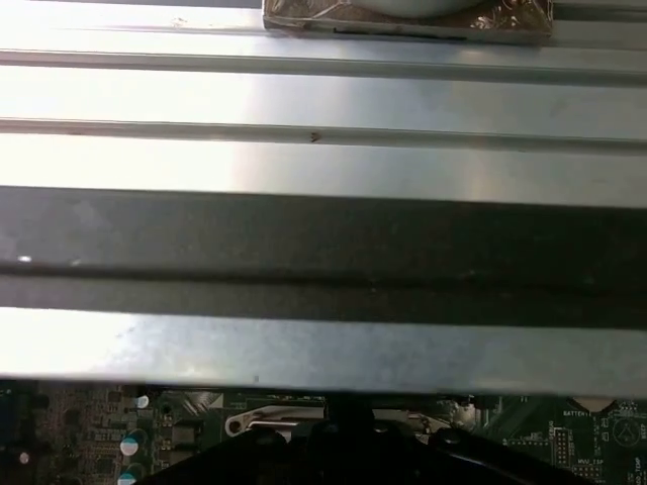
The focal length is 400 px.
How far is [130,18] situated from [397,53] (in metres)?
0.15

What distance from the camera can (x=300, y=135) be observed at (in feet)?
0.74

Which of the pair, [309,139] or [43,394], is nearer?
[43,394]

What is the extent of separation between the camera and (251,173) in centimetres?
21.7

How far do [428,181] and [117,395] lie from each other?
18.7 cm

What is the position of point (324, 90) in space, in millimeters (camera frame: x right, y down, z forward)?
(2, -87, 221)

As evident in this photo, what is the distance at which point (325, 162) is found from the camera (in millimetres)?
220

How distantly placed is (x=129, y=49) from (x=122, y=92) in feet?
0.08

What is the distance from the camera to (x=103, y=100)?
0.717 ft

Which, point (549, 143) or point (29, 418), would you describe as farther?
point (549, 143)

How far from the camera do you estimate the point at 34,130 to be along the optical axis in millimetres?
216

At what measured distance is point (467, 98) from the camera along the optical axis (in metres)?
0.22

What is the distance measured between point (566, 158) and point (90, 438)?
0.28m

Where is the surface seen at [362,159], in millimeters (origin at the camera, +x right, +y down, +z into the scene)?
(23, -48, 220)

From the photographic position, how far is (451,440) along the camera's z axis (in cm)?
10.6

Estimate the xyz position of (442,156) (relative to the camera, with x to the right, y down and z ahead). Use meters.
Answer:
(0.067, -0.050, 0.220)

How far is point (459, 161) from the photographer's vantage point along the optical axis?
0.22 m

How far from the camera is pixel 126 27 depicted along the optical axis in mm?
224

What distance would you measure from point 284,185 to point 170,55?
98 millimetres

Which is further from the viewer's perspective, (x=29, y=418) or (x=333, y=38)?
(x=333, y=38)

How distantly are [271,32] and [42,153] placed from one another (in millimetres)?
141
